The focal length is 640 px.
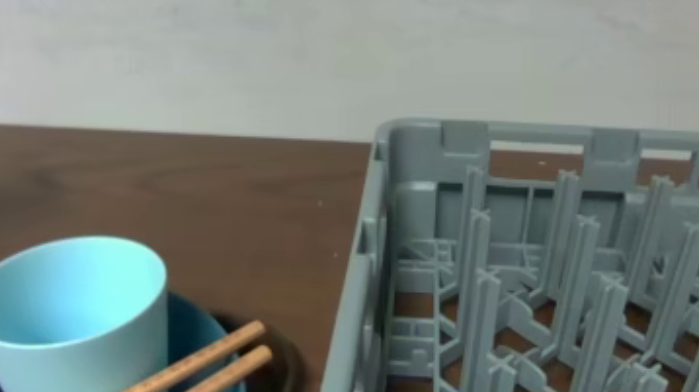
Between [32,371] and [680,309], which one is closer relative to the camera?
[32,371]

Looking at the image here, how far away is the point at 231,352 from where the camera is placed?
0.28 m

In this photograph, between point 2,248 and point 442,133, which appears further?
point 2,248

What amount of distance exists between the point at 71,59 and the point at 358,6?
27.4cm

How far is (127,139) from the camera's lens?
2.023 feet

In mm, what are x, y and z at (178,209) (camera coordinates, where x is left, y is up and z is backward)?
(130, -11, -497)

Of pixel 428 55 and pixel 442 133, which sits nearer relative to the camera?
pixel 442 133

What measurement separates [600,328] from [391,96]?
0.36m

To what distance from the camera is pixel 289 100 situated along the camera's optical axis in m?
0.60

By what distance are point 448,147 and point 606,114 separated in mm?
244

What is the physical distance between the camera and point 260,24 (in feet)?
1.88

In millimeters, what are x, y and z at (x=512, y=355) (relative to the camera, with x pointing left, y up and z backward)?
(-82, -80, -310)

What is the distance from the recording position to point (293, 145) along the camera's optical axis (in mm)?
605

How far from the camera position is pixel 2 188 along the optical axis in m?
0.53

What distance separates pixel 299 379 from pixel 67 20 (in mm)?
431

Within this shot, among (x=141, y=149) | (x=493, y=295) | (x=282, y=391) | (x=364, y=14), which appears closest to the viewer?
(x=493, y=295)

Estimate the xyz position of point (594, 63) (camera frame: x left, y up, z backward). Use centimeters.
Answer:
(-21.4, 11.5, -54.5)

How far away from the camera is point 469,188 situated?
396 mm

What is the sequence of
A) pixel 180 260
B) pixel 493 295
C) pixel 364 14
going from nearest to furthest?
1. pixel 493 295
2. pixel 180 260
3. pixel 364 14

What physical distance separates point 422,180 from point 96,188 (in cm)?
27.8

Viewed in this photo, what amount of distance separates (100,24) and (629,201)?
0.48 metres

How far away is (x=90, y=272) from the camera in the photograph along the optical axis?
28.9cm

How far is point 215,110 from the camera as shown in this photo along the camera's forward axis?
61.6 cm
